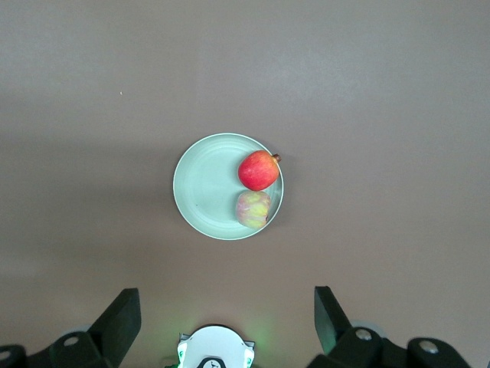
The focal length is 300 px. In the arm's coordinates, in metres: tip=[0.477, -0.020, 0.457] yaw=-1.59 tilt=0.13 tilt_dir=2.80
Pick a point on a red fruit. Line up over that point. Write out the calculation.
Red fruit: at (259, 169)
Going straight down, the gripper lands at: (247, 167)
Error right in the picture ~ 0.021 m
Error up in the picture ~ -0.002 m
Picture right, in the arm's axes = (cos(yaw), sin(yaw)) = (cos(-1.59), sin(-1.59)) = (-0.019, -1.000)
Picture up, in the arm's axes = (-sin(yaw), cos(yaw)) = (1.000, -0.019)
Move = error right * picture right + error up * picture up = 0.021 * (-0.019, -1.000) + (-0.002) * (1.000, -0.019) = (-0.002, -0.021) m
New position = tip + move = (0.477, -0.020) + (-0.002, -0.021) = (0.475, -0.041) m
Length of the move = sqrt((-0.002)**2 + (-0.021)**2) = 0.021 m
Lined up before the move (within 0.02 m)? 0.021 >= 0.02, so no
